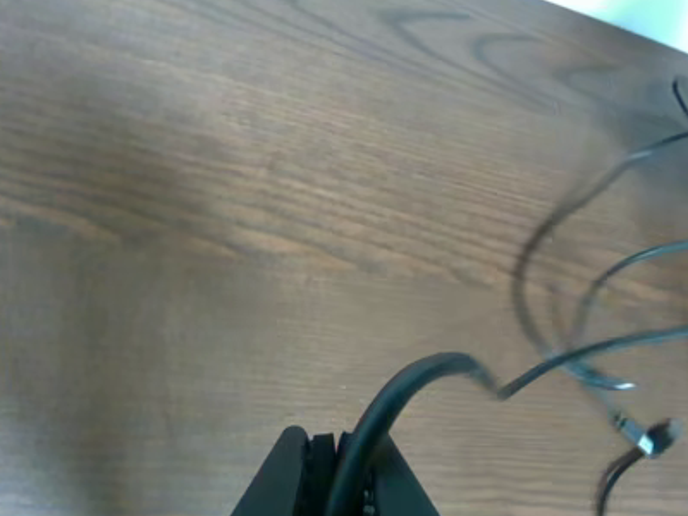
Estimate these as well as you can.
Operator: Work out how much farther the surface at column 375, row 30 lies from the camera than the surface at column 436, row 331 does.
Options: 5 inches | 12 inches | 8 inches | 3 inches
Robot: 3 inches
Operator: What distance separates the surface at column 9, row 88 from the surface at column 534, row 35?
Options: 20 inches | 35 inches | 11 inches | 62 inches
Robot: 20 inches
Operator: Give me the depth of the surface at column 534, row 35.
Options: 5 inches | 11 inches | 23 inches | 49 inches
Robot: 23 inches
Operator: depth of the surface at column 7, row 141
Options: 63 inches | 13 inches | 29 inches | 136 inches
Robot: 13 inches
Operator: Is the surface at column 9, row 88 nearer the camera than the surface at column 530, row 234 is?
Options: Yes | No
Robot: Yes
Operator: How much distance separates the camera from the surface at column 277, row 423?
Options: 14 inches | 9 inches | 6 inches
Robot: 14 inches
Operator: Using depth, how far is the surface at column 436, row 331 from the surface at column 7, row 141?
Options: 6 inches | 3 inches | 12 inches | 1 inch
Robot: 12 inches
